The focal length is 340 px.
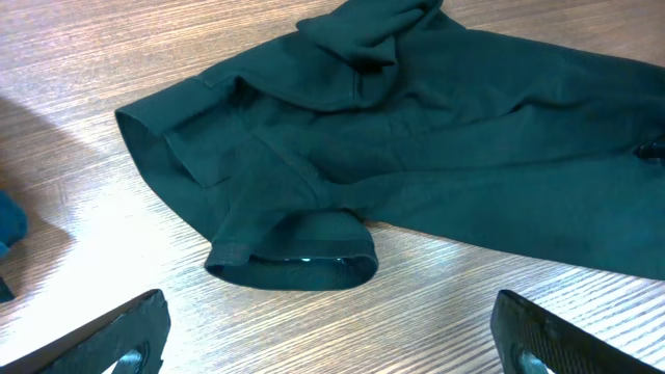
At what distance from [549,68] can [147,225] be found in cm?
40.8

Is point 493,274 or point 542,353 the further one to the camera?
point 493,274

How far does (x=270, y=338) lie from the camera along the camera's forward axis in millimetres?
259

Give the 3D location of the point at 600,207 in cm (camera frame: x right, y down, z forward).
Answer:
(25.7, 1.9, 32.1)

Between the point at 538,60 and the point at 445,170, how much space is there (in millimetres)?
162

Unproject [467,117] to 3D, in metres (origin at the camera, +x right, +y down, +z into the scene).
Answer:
(0.130, -0.068, 0.327)

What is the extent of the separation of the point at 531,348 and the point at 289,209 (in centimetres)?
20.5

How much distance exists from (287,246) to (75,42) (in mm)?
271

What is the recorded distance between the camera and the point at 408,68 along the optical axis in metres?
0.317

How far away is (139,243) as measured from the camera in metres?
0.265

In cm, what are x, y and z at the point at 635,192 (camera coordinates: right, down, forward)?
(29.7, 0.5, 32.7)

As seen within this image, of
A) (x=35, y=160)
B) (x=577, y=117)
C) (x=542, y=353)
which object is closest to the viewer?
(x=542, y=353)

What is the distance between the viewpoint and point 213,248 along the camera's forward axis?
225mm

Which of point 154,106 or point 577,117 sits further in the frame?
point 577,117

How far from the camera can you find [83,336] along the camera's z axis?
0.067m

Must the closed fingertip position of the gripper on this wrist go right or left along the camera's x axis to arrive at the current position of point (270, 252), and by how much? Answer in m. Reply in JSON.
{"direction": "left", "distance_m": 0.044}

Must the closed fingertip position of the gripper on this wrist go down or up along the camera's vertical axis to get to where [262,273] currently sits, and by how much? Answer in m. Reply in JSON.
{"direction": "down", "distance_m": 0.029}

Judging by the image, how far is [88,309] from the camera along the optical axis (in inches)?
9.79

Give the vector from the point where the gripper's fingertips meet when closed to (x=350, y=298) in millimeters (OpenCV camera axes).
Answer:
(15, 57, 179)

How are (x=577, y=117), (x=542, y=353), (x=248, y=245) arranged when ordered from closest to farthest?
(x=542, y=353) < (x=248, y=245) < (x=577, y=117)

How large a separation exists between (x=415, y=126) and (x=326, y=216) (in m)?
0.122

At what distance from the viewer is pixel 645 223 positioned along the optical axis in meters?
0.320

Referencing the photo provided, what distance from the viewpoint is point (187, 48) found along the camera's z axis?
315 mm

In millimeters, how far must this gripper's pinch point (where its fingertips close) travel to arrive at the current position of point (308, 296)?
185

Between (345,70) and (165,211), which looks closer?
(165,211)

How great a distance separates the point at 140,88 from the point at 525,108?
0.365 m

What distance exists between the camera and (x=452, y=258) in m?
0.294
